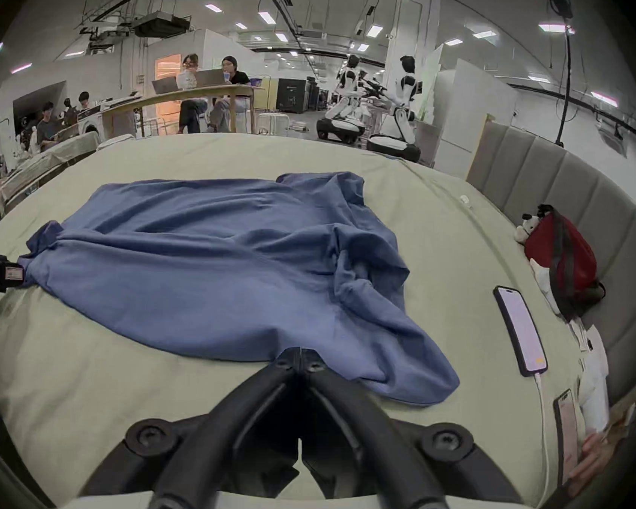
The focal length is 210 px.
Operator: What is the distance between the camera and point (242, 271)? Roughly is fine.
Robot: 0.22 meters
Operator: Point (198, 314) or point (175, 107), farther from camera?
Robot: Point (175, 107)
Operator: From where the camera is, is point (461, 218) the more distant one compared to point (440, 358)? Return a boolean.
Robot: True
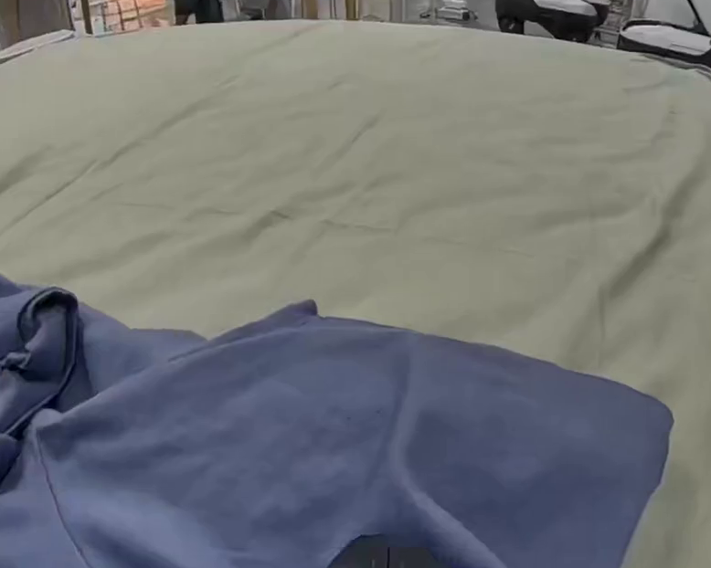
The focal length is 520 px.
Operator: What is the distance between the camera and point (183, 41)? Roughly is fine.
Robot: 0.90 meters
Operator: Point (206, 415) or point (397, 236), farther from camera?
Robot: Point (397, 236)
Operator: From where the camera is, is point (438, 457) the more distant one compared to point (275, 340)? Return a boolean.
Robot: False
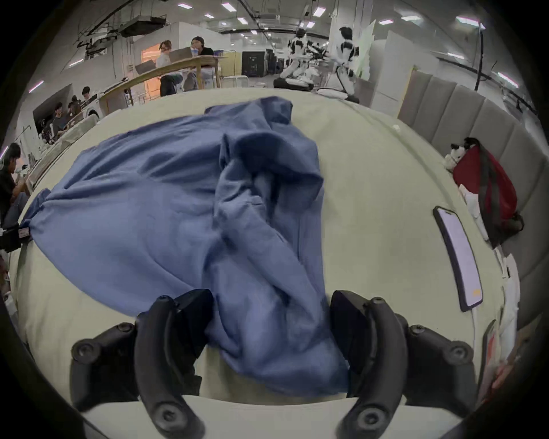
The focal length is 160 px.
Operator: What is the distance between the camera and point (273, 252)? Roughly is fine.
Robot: 0.10 meters
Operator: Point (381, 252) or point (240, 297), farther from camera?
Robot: Point (381, 252)
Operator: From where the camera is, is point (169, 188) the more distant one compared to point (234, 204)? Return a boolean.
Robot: True
